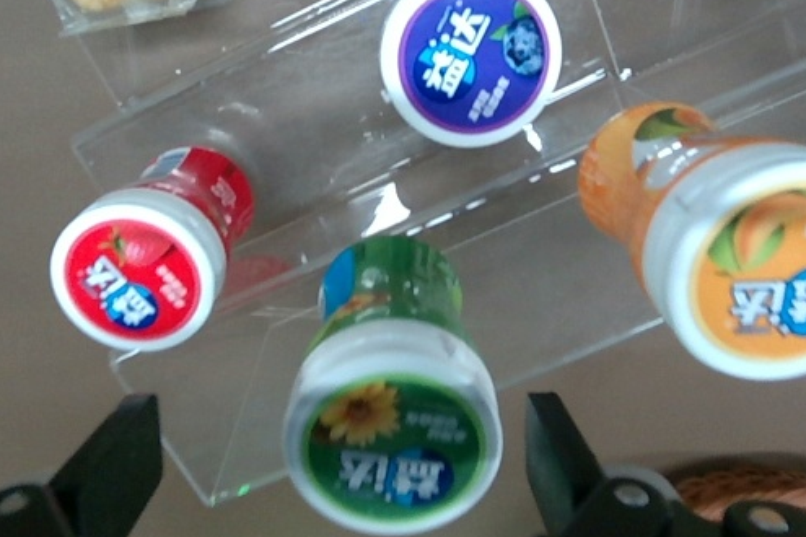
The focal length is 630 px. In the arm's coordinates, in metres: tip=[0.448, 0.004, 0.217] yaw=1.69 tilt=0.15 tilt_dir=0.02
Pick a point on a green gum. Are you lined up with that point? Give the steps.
Green gum: at (393, 419)
Spot straight below the gripper: (348, 400)
Error right in the image ≈ 0.012 m
Error up in the image ≈ -0.002 m
Image right, in the arm's axes = (cos(yaw), sin(yaw)) = (cos(1.69), sin(1.69)) = (-0.119, 0.993)
Image up, in the arm's axes = (-sin(yaw), cos(yaw)) = (-0.993, -0.119)
Move = error right · image right + error up · image up = 0.012 · (-0.119, 0.993) + (-0.002) · (-0.993, -0.119) = (0.001, 0.012) m
Target = tip + move = (0.448, 0.004) + (0.001, 0.012) = (0.449, 0.016) m
Distance to move = √(0.001² + 0.012²) = 0.012 m
Lined up (within 0.02 m)? 0.012 < 0.02, so yes
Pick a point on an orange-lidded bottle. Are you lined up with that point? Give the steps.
Orange-lidded bottle: at (756, 257)
Spot straight below the gripper: (348, 400)
Error right in the image ≈ 0.093 m
Error up in the image ≈ 0.038 m
Image right, in the arm's axes = (cos(yaw), sin(yaw)) = (cos(1.69), sin(1.69)) = (-0.119, 0.993)
Image up, in the arm's axes = (-sin(yaw), cos(yaw)) = (-0.993, -0.119)
Move = error right · image right + error up · image up = 0.093 · (-0.119, 0.993) + 0.038 · (-0.993, -0.119) = (-0.049, 0.088) m
Target = tip + move = (0.448, 0.004) + (-0.049, 0.088) = (0.399, 0.092) m
Distance to move = √((-0.049)² + 0.088²) = 0.101 m
Lined up (within 0.02 m)? 0.101 ≥ 0.02, so no
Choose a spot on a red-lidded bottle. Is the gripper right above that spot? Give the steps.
Red-lidded bottle: at (145, 266)
Spot straight below the gripper: (348, 400)
Error right in the image ≈ -0.071 m
Error up in the image ≈ 0.013 m
Image right, in the arm's axes = (cos(yaw), sin(yaw)) = (cos(1.69), sin(1.69)) = (-0.119, 0.993)
Image up, in the arm's axes = (-sin(yaw), cos(yaw)) = (-0.993, -0.119)
Move = error right · image right + error up · image up = -0.071 · (-0.119, 0.993) + 0.013 · (-0.993, -0.119) = (-0.004, -0.072) m
Target = tip + move = (0.448, 0.004) + (-0.004, -0.072) = (0.444, -0.068) m
Distance to move = √((-0.004)² + (-0.072)²) = 0.072 m
Lined up (within 0.02 m)? 0.072 ≥ 0.02, so no
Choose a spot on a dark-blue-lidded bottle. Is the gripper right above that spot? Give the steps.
Dark-blue-lidded bottle: at (471, 56)
Spot straight below the gripper: (348, 400)
Error right in the image ≈ 0.036 m
Error up in the image ≈ 0.078 m
Image right, in the arm's axes = (cos(yaw), sin(yaw)) = (cos(1.69), sin(1.69)) = (-0.119, 0.993)
Image up, in the arm's axes = (-sin(yaw), cos(yaw)) = (-0.993, -0.119)
Move = error right · image right + error up · image up = 0.036 · (-0.119, 0.993) + 0.078 · (-0.993, -0.119) = (-0.082, 0.026) m
Target = tip + move = (0.448, 0.004) + (-0.082, 0.026) = (0.366, 0.030) m
Distance to move = √((-0.082)² + 0.026²) = 0.086 m
Lined up (within 0.02 m)? 0.086 ≥ 0.02, so no
